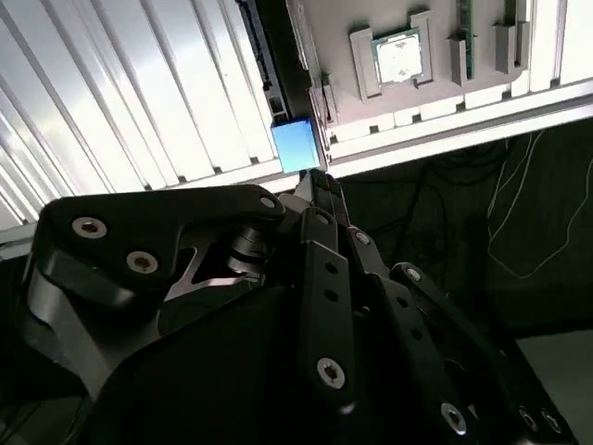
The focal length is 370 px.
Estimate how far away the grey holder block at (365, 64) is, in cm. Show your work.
Actual span ≈ 5.3 cm
Opposite edges: (360, 31), (371, 97)
Span in pixels = √((371 - 360)² + (97 - 31)²) = 67 px
Depth = focal length · actual span / span in pixels = 370 · 5.3 / 67 = 29.3 cm
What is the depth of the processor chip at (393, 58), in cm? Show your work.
Actual span ≈ 3.6 cm
Opposite edges: (375, 63), (420, 52)
Span in pixels = √((420 - 375)² + (63 - 52)²) = 46 px
Depth = focal length · actual span / span in pixels = 370 · 3.6 / 46 = 29.0 cm
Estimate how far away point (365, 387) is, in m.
0.074
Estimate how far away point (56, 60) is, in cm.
32.2
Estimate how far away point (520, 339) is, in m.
1.695
